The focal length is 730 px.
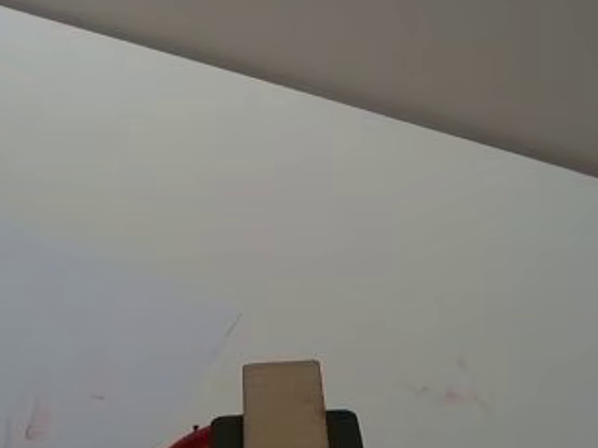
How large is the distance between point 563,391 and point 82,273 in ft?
0.592

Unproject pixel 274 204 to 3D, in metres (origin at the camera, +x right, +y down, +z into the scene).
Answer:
(-0.011, -0.009, 0.329)

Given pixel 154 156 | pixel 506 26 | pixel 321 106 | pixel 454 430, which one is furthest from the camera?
pixel 321 106

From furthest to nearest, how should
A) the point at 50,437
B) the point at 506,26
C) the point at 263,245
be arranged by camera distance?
the point at 506,26, the point at 263,245, the point at 50,437

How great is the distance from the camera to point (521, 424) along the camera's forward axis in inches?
9.64

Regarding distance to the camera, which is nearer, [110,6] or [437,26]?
[437,26]

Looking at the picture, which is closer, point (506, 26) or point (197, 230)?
point (197, 230)

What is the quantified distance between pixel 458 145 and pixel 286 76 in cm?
10.7

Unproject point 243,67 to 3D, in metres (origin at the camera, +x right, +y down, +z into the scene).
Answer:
(-0.033, -0.092, 0.432)

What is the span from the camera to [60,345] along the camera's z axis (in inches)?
9.39

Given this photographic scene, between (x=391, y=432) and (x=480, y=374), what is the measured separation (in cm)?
4.7

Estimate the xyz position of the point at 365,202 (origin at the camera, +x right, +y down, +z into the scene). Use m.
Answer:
(0.030, -0.010, 0.341)

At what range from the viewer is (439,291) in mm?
299

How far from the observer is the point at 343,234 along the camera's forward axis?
1.047 ft

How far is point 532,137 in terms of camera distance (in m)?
0.398

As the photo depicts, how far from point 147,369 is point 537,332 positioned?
152 millimetres

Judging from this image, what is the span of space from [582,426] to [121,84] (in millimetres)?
281

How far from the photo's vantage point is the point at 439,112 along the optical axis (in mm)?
408

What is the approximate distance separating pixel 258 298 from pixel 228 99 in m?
0.156

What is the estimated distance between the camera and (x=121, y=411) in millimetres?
221

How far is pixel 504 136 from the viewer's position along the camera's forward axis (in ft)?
1.322

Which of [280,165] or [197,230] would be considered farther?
[280,165]

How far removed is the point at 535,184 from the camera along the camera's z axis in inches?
14.68
